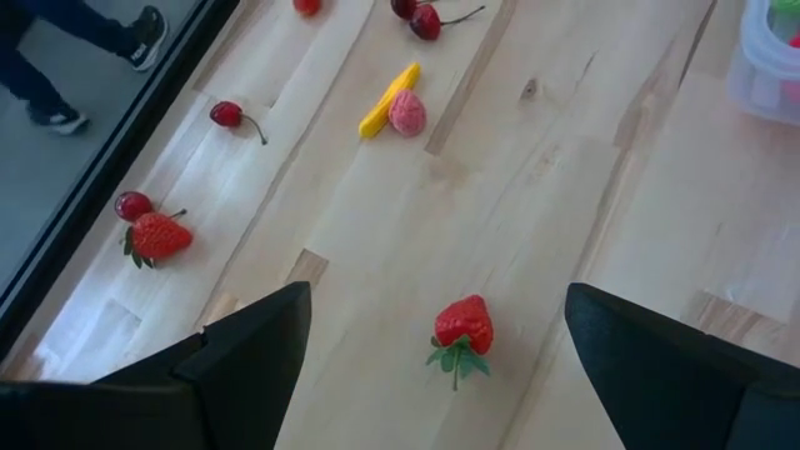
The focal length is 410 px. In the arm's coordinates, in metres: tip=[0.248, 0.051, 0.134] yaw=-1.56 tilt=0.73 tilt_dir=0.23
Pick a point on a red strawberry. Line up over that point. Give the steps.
Red strawberry: pixel (463, 330)
Where the gripper would land: (465, 340)
Offset right in the picture ≈ -0.001 m
Offset up in the picture ≈ 0.005 m
Picture right, in the arm's axes = (cos(yaw), sin(yaw)) = (cos(-1.56), sin(-1.56)) = (0.011, -1.000)
Picture up, in the arm's axes = (-sin(yaw), cos(yaw)) = (1.000, 0.011)
Move = offset right × picture right + offset up × picture up = -0.001 × (0.011, -1.000) + 0.005 × (1.000, 0.011) = (0.005, 0.001) m
Goal = tip + move = (0.248, 0.051) + (0.005, 0.001) = (0.253, 0.052) m
Length of the move = √(0.005² + 0.001²) = 0.005 m
Lined up before the move (within 0.02 m)? 0.005 < 0.02, so yes
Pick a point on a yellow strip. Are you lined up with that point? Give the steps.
Yellow strip: pixel (389, 98)
Where the gripper would land: (465, 340)
Offset right in the picture ≈ -0.044 m
Offset up in the picture ≈ 0.167 m
Picture right, in the arm's axes = (cos(yaw), sin(yaw)) = (cos(-1.56), sin(-1.56)) = (0.011, -1.000)
Picture up, in the arm's axes = (-sin(yaw), cos(yaw)) = (1.000, 0.011)
Move = offset right × picture right + offset up × picture up = -0.044 × (0.011, -1.000) + 0.167 × (1.000, 0.011) = (0.167, 0.046) m
Goal = tip + move = (0.248, 0.051) + (0.167, 0.046) = (0.415, 0.097) m
Length of the move = √(0.167² + 0.046²) = 0.173 m
Lined up (within 0.02 m)? 0.173 ≥ 0.02, so no
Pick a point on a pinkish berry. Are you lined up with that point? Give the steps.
Pinkish berry: pixel (409, 114)
Where the gripper would land: (465, 340)
Offset right in the picture ≈ -0.028 m
Offset up in the picture ≈ 0.147 m
Picture right, in the arm's axes = (cos(yaw), sin(yaw)) = (cos(-1.56), sin(-1.56)) = (0.011, -1.000)
Picture up, in the arm's axes = (-sin(yaw), cos(yaw)) = (1.000, 0.011)
Move = offset right × picture right + offset up × picture up = -0.028 × (0.011, -1.000) + 0.147 × (1.000, 0.011) = (0.147, 0.030) m
Goal = tip + move = (0.248, 0.051) + (0.147, 0.030) = (0.395, 0.081) m
Length of the move = √(0.147² + 0.030²) = 0.150 m
Lined up (within 0.02 m)? 0.150 ≥ 0.02, so no
